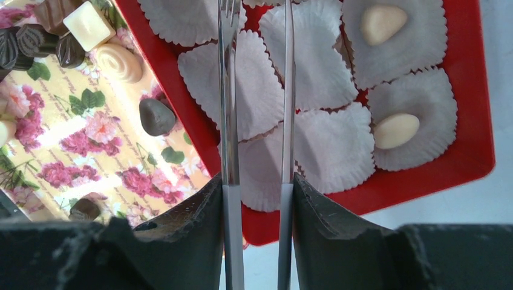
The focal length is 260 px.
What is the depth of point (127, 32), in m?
0.22
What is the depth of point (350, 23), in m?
0.19
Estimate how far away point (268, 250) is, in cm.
30.4
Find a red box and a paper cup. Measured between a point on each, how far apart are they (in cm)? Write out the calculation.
Red box: at (465, 163), depth ≈ 20.7 cm
Paper cup: at (412, 51), depth ≈ 19.9 cm
Gap in the image plane ≈ 9.9 cm
Depth gap = 20.7 - 19.9 = 0.8 cm
Straight-line distance = √(gap in the image plane² + depth gap²) = √(9.9² + 0.8²) = 9.9 cm
